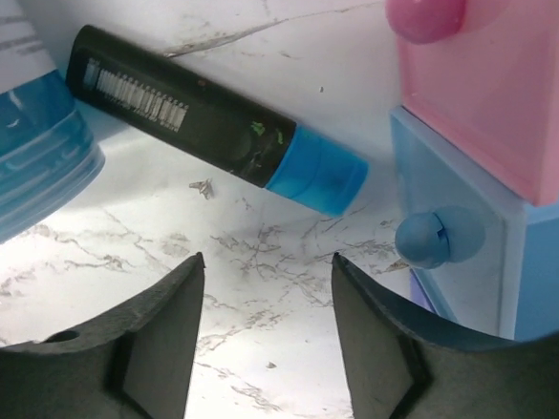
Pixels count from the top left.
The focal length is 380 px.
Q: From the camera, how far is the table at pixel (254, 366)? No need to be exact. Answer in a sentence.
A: Its depth is about 21 cm.
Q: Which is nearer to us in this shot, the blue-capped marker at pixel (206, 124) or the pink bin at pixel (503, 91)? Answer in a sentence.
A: The pink bin is closer to the camera.
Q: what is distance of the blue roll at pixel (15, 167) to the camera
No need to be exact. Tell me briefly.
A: About 9 cm from the camera.
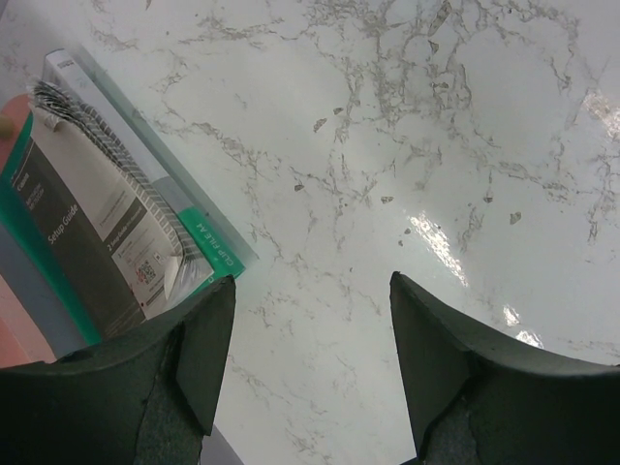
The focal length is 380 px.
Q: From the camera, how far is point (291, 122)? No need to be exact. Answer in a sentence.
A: Its depth is about 36 cm.
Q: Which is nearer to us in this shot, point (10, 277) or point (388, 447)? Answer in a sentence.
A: Point (388, 447) is closer to the camera.
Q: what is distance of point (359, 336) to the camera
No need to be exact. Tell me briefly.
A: About 37 cm from the camera.
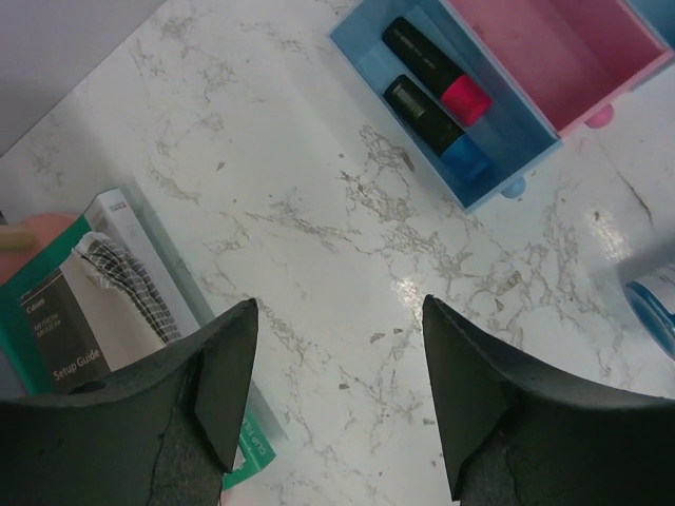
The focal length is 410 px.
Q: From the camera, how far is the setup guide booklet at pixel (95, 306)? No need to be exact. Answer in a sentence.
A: Its depth is about 41 cm.
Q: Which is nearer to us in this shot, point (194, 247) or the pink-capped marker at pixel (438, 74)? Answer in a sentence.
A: The pink-capped marker at pixel (438, 74) is closer to the camera.
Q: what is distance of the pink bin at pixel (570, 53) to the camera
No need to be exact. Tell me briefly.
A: About 32 cm from the camera.
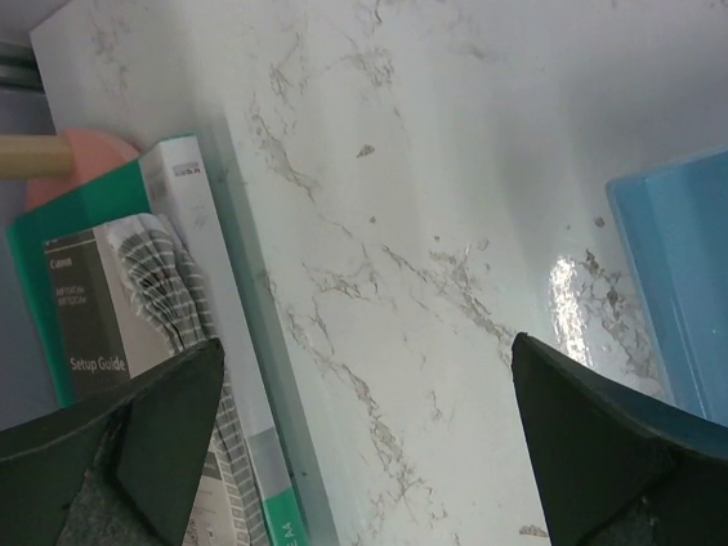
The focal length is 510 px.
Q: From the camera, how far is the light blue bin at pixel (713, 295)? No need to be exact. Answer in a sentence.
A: Its depth is about 21 cm.
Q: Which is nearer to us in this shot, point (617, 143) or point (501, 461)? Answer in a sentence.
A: Point (617, 143) is closer to the camera.
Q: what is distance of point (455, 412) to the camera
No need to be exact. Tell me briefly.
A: About 28 cm from the camera.
